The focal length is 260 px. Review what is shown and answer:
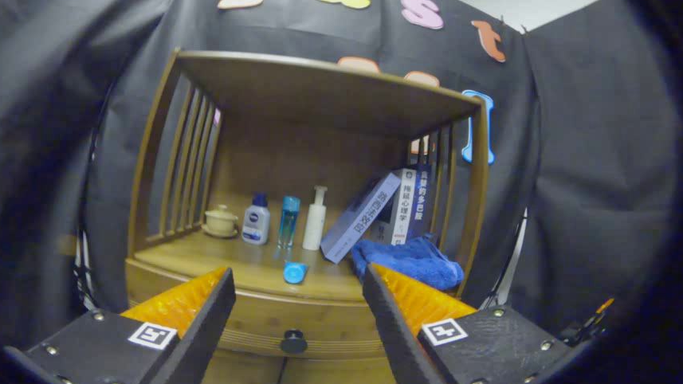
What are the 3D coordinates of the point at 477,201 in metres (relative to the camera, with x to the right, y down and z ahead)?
(0.231, 0.022, 0.398)

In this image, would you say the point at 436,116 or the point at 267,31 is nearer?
the point at 436,116

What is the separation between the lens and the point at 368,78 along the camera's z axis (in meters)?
0.374

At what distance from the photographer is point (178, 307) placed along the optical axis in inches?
3.37

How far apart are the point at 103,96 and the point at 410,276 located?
2.922ft

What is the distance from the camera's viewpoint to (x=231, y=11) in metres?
0.639

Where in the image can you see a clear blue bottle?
(288, 221)

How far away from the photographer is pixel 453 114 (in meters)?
0.472

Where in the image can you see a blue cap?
(295,273)

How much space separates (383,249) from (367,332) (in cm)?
17.8

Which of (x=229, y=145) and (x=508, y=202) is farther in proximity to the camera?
(x=508, y=202)

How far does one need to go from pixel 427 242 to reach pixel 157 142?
52.5 centimetres

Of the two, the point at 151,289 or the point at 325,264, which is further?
the point at 325,264

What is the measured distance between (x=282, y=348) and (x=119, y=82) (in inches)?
33.68

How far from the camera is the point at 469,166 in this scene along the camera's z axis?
2.748 feet

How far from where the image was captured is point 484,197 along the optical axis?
390mm

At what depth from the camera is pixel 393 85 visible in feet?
1.281

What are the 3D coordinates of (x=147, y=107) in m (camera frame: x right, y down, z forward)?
(-0.546, -0.268, 0.553)

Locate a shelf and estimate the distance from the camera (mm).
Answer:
(319,86), 423 mm

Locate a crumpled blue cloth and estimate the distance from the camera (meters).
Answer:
[410, 260], 0.405 meters

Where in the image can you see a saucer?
(217, 235)

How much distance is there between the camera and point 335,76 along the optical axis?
14.91 inches

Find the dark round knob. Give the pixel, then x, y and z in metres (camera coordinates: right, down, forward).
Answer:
[293, 342], at (-0.055, 0.243, 0.303)
